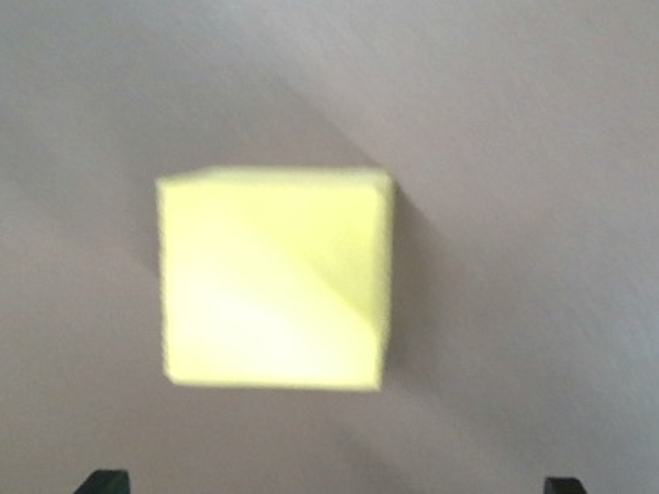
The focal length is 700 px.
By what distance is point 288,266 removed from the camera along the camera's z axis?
0.674 ft

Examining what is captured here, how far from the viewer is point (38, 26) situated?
26.3 centimetres

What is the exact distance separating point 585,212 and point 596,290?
3.0 cm

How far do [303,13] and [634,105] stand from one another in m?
0.122

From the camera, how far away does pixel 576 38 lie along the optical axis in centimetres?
24.0

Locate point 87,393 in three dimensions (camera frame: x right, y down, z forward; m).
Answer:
(-0.096, 0.059, 0.288)

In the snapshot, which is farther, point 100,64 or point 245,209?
point 100,64

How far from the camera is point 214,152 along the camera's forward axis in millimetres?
264

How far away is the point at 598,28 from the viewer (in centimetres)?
23.8

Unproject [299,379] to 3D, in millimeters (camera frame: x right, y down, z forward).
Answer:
(-9, 40, 212)

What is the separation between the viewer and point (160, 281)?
10.84 inches

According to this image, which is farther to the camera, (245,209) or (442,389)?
(442,389)

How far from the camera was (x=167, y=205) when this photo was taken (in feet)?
0.679

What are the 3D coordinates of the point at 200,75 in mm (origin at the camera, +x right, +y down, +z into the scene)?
(-47, -62, 259)

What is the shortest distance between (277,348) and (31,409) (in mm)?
138

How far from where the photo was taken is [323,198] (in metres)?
0.201

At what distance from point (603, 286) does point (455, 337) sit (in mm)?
58

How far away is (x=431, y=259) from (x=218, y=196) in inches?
3.60

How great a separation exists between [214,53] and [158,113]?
0.100 feet

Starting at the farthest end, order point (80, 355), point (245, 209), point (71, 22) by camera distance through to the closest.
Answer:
1. point (80, 355)
2. point (71, 22)
3. point (245, 209)

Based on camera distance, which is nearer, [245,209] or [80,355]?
[245,209]

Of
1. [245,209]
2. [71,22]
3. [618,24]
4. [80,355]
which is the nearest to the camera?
[245,209]

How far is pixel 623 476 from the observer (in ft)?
0.872
